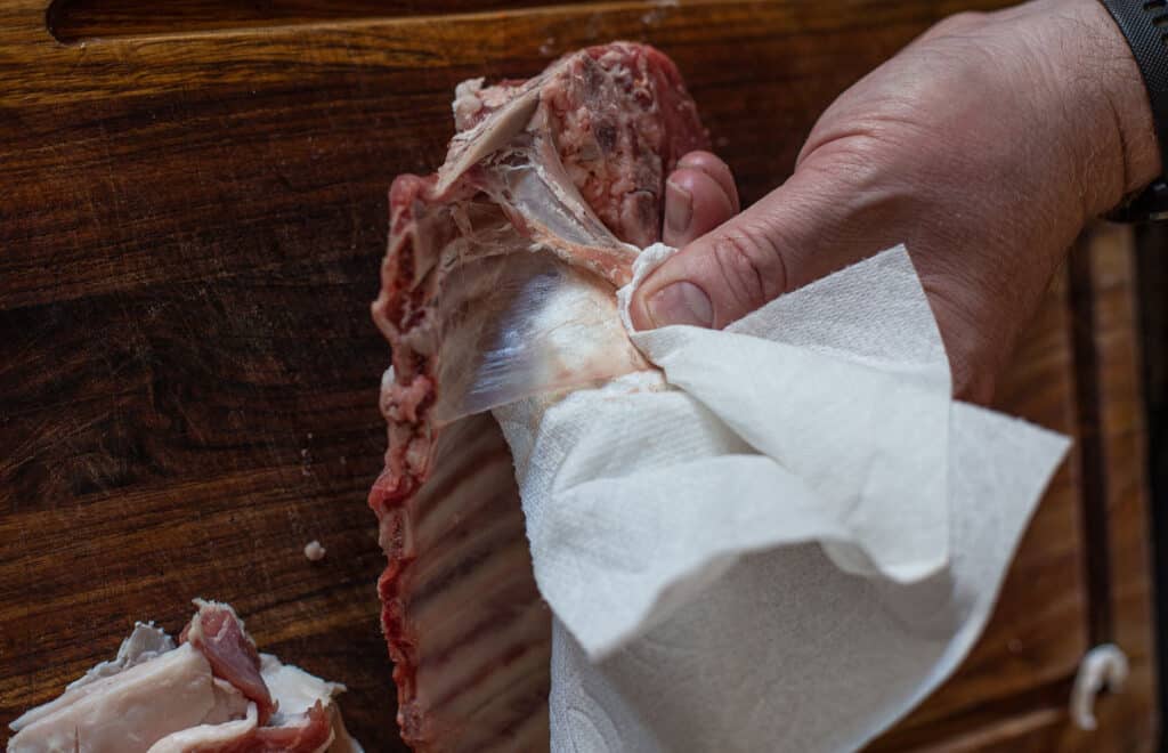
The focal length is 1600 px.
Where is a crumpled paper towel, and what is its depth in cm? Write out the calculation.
Position in the image: (771, 525)
Opposite edges: (556, 661), (963, 404)
Span in pixels = sqrt((963 - 556)^2 + (661 - 404)^2) = 481 px
Actual span ≈ 13.5 cm
Depth = focal length * actual span / span in pixels = 1600 * 13.5 / 481 = 44.9 cm
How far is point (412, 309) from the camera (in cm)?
46.3
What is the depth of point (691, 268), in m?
0.486
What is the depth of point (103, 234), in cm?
53.5
